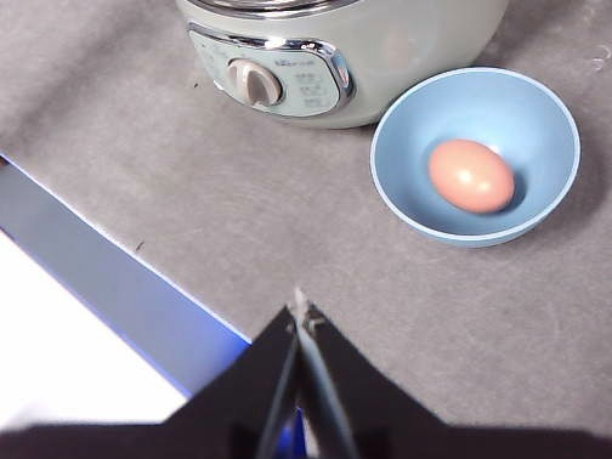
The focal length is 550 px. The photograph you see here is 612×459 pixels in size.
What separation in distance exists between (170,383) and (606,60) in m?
0.38

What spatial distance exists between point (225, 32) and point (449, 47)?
0.14 meters

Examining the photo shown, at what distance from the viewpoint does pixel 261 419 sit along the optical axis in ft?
0.27

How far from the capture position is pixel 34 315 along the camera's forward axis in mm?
442

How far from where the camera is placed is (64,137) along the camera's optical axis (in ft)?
1.66

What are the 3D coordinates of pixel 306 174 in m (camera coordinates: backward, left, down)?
(-0.420, 0.000, -0.043)

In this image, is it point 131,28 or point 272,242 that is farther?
point 131,28

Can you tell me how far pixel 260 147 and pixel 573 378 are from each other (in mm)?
273

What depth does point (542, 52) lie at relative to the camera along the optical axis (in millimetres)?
405

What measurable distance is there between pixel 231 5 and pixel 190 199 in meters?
0.17

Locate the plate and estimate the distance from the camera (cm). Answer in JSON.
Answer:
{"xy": [419, 153], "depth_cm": 37.5}

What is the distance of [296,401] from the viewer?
0.394ft

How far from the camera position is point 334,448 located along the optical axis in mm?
88

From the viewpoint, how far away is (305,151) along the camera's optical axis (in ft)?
1.41

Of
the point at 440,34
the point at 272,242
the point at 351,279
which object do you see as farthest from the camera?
the point at 272,242

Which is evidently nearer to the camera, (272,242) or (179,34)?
(272,242)

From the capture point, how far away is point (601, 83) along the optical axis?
38.2cm

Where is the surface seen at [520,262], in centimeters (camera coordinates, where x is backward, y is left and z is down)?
(-34.9, -13.5, 2.1)
